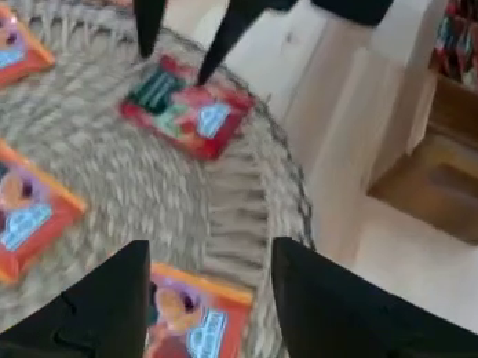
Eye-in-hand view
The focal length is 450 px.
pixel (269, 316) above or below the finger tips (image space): Below.
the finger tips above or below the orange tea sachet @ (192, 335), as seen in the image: Above.
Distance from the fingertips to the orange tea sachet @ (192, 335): 13 centimeters.
